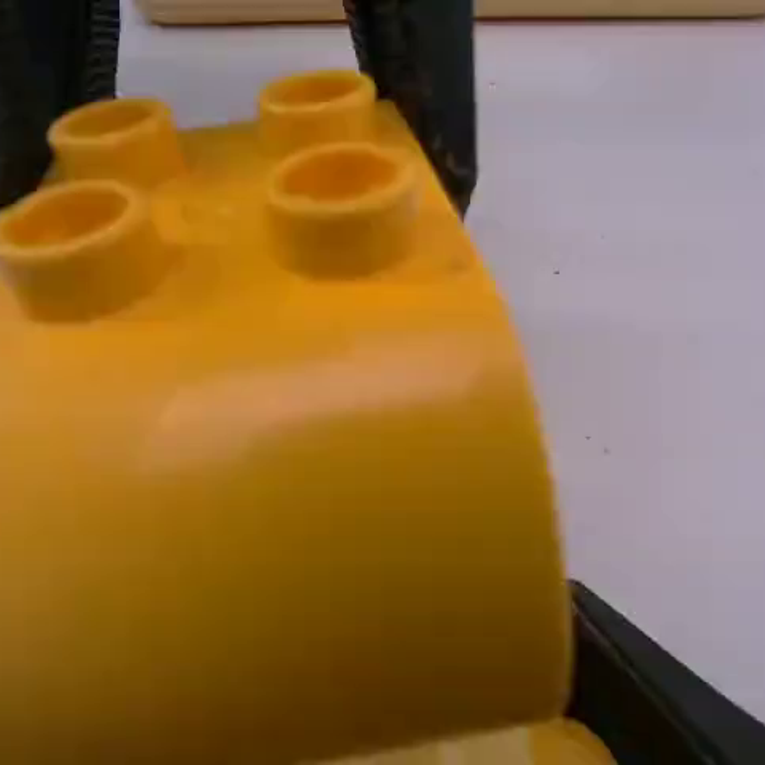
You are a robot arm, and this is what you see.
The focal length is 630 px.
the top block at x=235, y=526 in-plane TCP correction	0.8 centimetres to the left and 4.9 centimetres up
